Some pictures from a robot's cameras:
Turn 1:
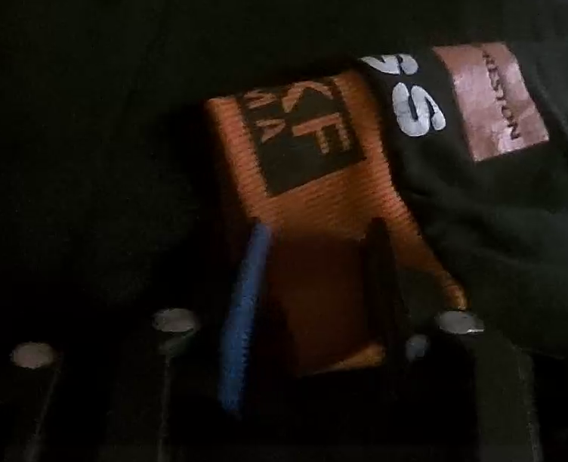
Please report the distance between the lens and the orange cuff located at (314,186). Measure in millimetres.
119 millimeters

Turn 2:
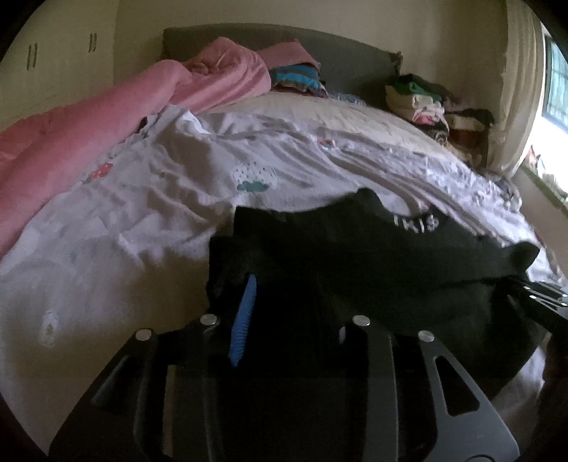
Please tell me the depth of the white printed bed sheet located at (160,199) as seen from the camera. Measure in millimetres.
218 millimeters

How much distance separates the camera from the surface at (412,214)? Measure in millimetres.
266 millimeters

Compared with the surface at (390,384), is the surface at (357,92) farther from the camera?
yes

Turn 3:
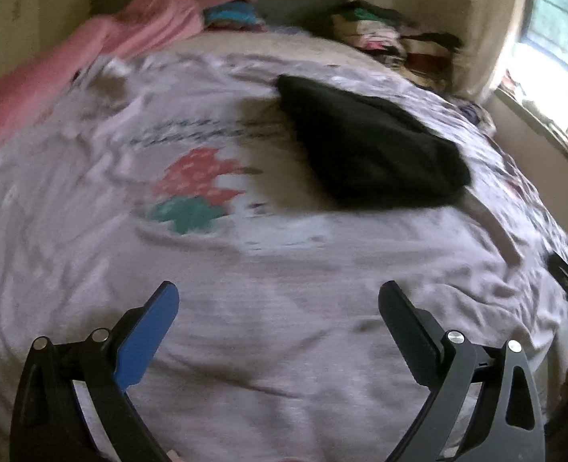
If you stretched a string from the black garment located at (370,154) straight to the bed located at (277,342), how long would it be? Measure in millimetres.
160 millimeters

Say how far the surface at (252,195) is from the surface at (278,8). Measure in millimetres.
1968 millimeters

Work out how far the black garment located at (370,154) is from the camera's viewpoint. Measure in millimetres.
192 millimeters

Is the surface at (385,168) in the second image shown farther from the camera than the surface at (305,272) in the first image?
yes

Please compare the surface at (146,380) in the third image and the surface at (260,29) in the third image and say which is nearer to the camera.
the surface at (146,380) in the third image

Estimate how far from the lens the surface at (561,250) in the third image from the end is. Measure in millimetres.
134 millimeters

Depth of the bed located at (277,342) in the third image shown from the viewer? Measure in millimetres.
132 millimeters

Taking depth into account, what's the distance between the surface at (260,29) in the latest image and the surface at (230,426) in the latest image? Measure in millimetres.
1798 millimeters

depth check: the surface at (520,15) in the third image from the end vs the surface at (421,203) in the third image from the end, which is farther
the surface at (520,15) in the third image from the end

